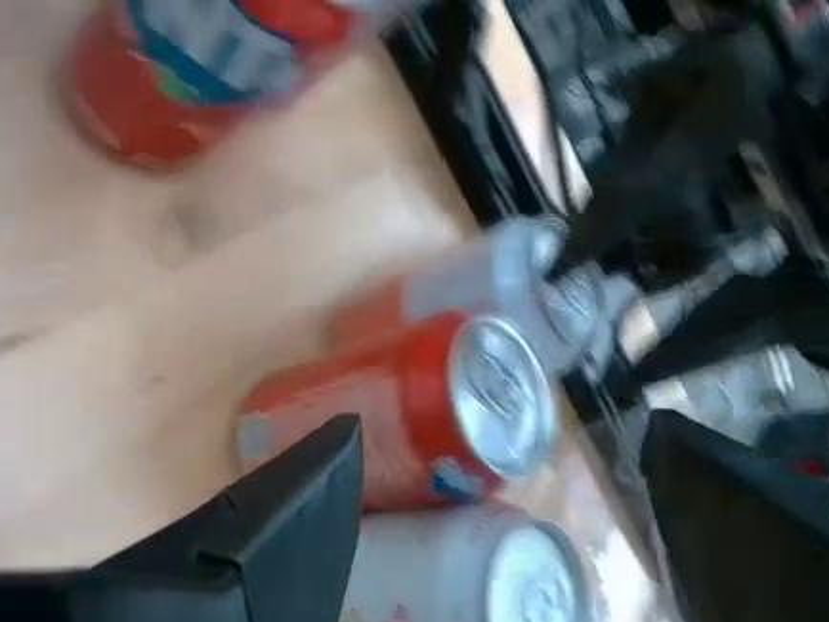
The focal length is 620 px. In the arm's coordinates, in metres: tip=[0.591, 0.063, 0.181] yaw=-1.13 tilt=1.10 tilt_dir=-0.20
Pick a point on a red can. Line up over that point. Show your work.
Red can: at (446, 390)
Spot straight below the gripper: (89, 529)
Offset right in the picture ≈ 0.045 m
Offset up in the picture ≈ 0.034 m
Picture right, in the arm's axes = (cos(yaw), sin(yaw)) = (cos(-1.13), sin(-1.13)) = (0.427, -0.904)
Picture up, in the arm's axes = (-sin(yaw), cos(yaw)) = (0.904, 0.427)
Move = offset right × picture right + offset up × picture up = 0.045 × (0.427, -0.904) + 0.034 × (0.904, 0.427) = (0.050, -0.026) m
New position = tip + move = (0.591, 0.063) + (0.050, -0.026) = (0.641, 0.037) m
Length of the move = √(0.050² + (-0.026)²) = 0.056 m
Lined up before moving (within 0.02 m)? 0.056 ≥ 0.02, so no
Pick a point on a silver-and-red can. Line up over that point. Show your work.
Silver-and-red can: at (467, 611)
Spot straight below the gripper: (89, 529)
Offset right in the picture ≈ 0.062 m
Offset up in the picture ≈ -0.026 m
Picture right, in the arm's axes = (cos(yaw), sin(yaw)) = (cos(-1.13), sin(-1.13)) = (0.427, -0.904)
Picture up, in the arm's axes = (-sin(yaw), cos(yaw)) = (0.904, 0.427)
Move = offset right × picture right + offset up × picture up = 0.062 × (0.427, -0.904) + (-0.026) × (0.904, 0.427) = (0.003, -0.067) m
New position = tip + move = (0.591, 0.063) + (0.003, -0.067) = (0.594, -0.004) m
Length of the move = √(0.003² + (-0.067)²) = 0.067 m
Lined up before moving (within 0.02 m)? 0.067 ≥ 0.02, so no
